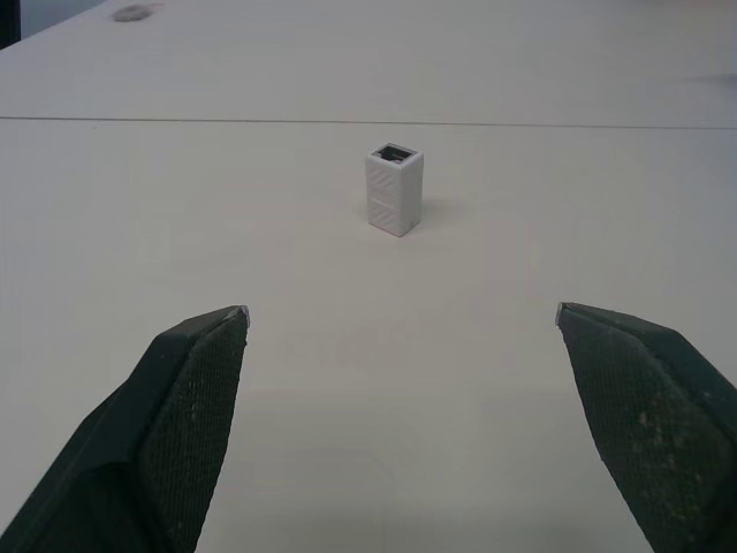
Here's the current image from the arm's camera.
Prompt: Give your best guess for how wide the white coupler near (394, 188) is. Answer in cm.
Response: 2.6 cm

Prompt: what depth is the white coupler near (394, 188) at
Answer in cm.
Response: 20.5 cm

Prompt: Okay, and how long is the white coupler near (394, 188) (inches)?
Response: 1.7 in

